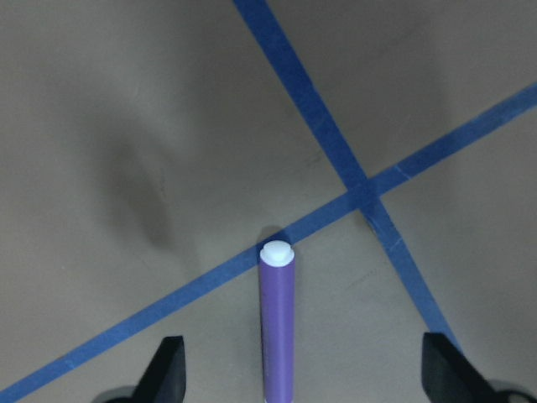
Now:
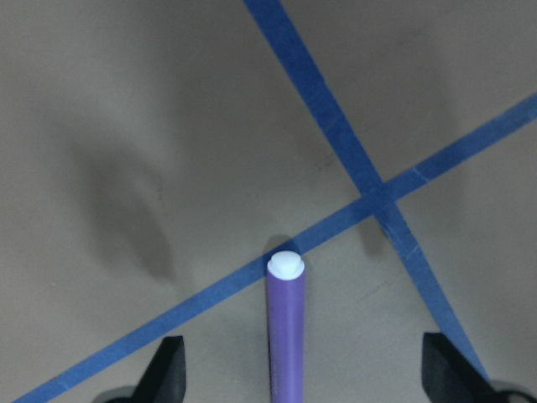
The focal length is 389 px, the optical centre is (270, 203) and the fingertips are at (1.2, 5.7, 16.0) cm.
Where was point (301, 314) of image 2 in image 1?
[291, 300]
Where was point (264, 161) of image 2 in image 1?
[258, 157]
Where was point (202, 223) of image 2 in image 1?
[201, 213]
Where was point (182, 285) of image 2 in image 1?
[182, 271]
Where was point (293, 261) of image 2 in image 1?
[284, 250]
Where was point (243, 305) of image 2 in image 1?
[238, 290]
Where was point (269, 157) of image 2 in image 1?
[263, 153]
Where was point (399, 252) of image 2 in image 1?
[384, 244]
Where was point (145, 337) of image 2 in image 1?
[146, 319]
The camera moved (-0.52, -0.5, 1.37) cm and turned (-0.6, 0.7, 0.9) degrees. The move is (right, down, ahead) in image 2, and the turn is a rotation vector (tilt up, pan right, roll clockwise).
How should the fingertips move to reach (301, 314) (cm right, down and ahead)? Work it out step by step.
Same point in image 1: (291, 300)
Lens distortion: small
Corrected for the turn = (291, 300) rotated by (0.6, -0.7, -0.9) degrees = (288, 295)
Disparity in y = 295 - 314 = -19 px
Pixels from centre = 295 - 203 = 92 px
Depth = (focal length * move down - pixels from centre * move ahead) / disparity = (389 * (-0.5) - 92 * 1.37) / (-19) = (-194.5 - 126.04) / (-19) = -320.54 / (-19) = 16.9 cm
Right of the camera = (x - centre x) * depth / focal length = (301 - 270) * 16.9 / 389 = 1.3 cm
Down from the camera = (y - centre y) * depth / focal length = (314 - 203) * 16.9 / 389 = 4.8 cm
Offset = (right, down, depth) - fingertips = (1.3, 4.8, 16.9) - (1.2, 5.7, 16.0) = (0.1, -0.9, 0.9) cm
Between the fingers? maybe
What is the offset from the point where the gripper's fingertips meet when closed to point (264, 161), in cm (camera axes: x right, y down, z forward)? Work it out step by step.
Same point in image 1: (258, 157)
Lens distortion: small
Corrected for the turn = (258, 157) rotated by (0.6, -0.7, -0.9) degrees = (252, 153)
Disparity in x = 252 - 264 = -12 px
Pixels from centre = 252 - 270 = -18 px
Depth = (focal length * move right - pixels from centre * move ahead) / disparity = (389 * (-0.52) - (-18) * 1.37) / (-12) = (-202.28 - (-24.66)) / (-12) = -177.62 / (-12) = 14.8 cm
Right of the camera = (x - centre x) * depth / focal length = (264 - 270) * 14.8 / 389 = -0.2 cm
Down from the camera = (y - centre y) * depth / focal length = (161 - 203) * 14.8 / 389 = -1.6 cm
Offset = (right, down, depth) - fingertips = (-0.2, -1.6, 14.8) - (1.2, 5.7, 16.0) = (-1.4, -7.3, -1.2) cm
Between the fingers? no
